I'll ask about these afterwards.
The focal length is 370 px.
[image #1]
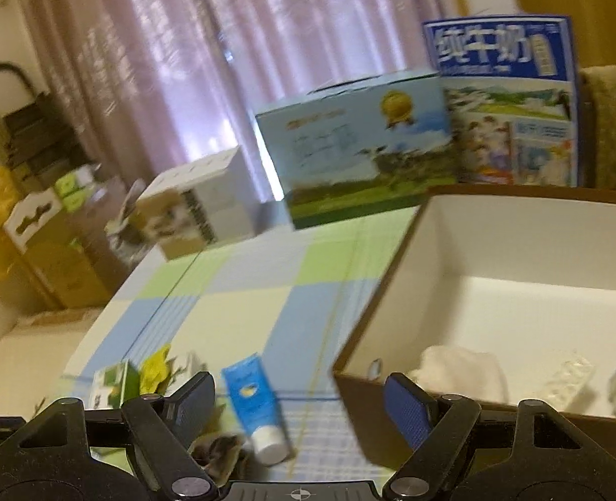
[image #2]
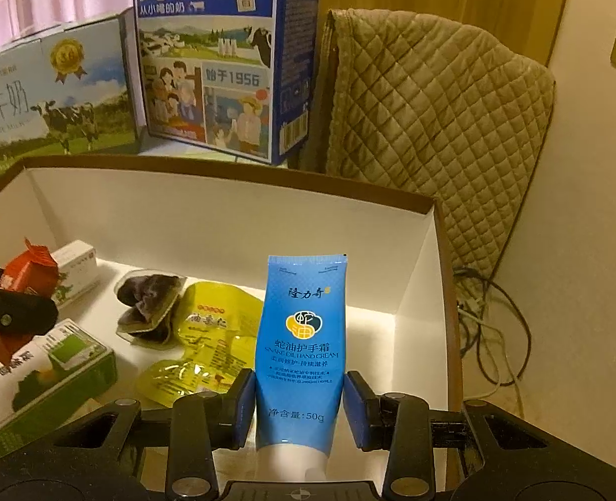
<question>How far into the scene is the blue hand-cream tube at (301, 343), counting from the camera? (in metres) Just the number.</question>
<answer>0.153</answer>
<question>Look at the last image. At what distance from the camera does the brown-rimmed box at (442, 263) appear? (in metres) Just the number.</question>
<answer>0.195</answer>
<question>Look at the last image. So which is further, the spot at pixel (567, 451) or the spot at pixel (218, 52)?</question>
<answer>spot at pixel (218, 52)</answer>
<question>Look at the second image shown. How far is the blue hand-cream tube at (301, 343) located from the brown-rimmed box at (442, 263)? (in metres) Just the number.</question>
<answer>0.093</answer>
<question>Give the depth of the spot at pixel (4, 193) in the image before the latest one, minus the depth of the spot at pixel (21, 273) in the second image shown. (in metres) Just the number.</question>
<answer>1.069</answer>
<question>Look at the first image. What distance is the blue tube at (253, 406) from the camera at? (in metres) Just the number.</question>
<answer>0.329</answer>
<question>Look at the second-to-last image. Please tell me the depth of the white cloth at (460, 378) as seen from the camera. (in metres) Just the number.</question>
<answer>0.250</answer>
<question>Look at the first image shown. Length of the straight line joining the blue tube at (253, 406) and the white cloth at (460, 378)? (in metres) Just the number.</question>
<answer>0.192</answer>
